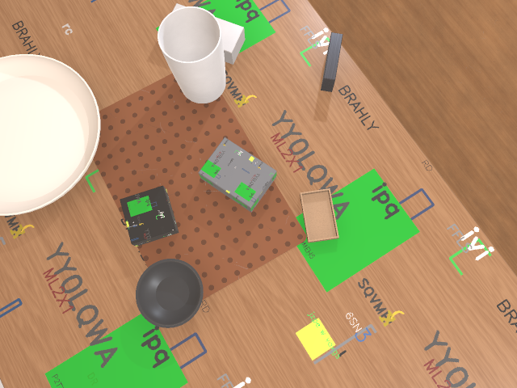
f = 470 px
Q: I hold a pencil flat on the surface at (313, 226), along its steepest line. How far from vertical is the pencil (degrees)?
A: ~90°
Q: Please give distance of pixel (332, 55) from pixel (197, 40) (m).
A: ~0.185m
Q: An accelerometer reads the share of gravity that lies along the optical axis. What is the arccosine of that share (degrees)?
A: ~14°
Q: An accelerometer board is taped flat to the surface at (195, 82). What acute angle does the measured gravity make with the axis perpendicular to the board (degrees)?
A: ~87°
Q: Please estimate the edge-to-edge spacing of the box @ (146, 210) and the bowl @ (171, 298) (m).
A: ~0.031m
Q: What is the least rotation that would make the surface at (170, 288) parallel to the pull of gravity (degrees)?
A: ~90°
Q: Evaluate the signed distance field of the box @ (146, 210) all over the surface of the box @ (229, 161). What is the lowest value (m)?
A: ~0.049m
